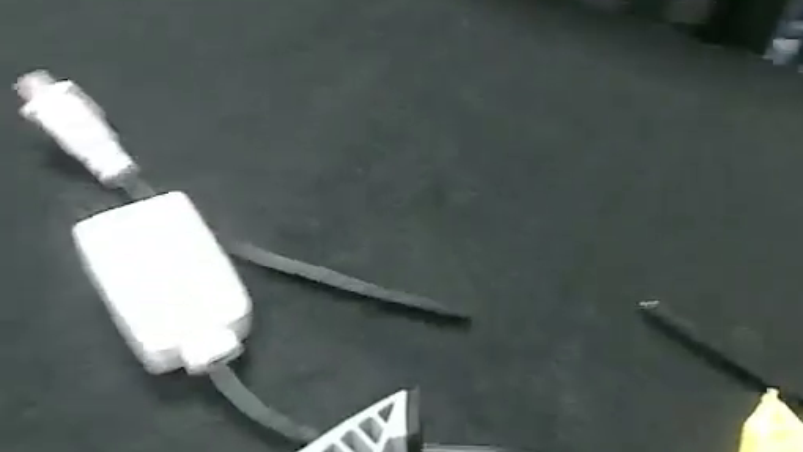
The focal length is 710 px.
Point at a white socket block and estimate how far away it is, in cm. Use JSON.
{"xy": [158, 282], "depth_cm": 19.7}
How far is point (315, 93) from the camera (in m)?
0.280
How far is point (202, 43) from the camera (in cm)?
28.6
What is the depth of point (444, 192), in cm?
25.8
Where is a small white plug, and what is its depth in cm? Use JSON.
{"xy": [71, 117], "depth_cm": 23.7}
